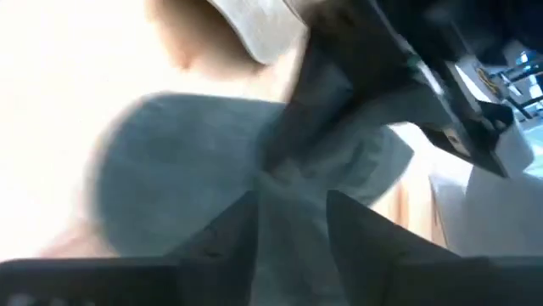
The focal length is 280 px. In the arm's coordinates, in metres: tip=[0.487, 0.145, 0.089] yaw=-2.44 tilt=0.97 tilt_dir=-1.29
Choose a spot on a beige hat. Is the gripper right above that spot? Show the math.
Beige hat: at (265, 20)
Spot straight below the gripper: (210, 241)
Offset right in the image ≈ 0.017 m
Offset up in the image ≈ 0.192 m
Image right, in the arm's axes = (cos(yaw), sin(yaw)) = (cos(-2.44), sin(-2.44)) = (-0.764, -0.645)
Image up, in the arm's axes = (-sin(yaw), cos(yaw)) = (0.645, -0.764)
Move = offset right × image right + offset up × image up = 0.017 × (-0.764, -0.645) + 0.192 × (0.645, -0.764) = (0.111, -0.158) m
New position = tip + move = (0.487, 0.145) + (0.111, -0.158) = (0.598, -0.013) m
Distance to move = √(0.111² + (-0.158)²) = 0.193 m
Lined up (within 0.02 m)? 0.193 ≥ 0.02, so no
